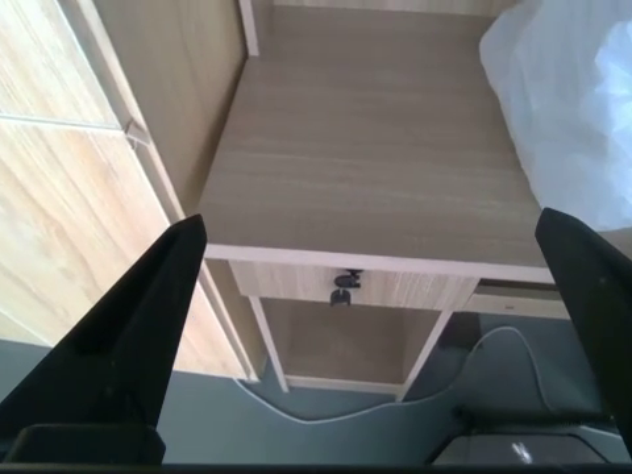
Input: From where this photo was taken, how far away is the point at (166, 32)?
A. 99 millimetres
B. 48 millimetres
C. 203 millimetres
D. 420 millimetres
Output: D
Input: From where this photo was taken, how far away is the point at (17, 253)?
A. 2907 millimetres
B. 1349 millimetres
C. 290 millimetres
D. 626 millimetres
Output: D
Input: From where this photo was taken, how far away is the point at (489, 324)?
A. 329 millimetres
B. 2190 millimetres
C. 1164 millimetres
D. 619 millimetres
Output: C
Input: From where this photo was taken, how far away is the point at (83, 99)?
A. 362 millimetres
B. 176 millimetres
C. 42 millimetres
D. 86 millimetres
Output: A
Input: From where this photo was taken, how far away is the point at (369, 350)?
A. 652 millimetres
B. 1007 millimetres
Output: B
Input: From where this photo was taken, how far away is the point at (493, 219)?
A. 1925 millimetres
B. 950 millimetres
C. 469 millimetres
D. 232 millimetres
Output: C
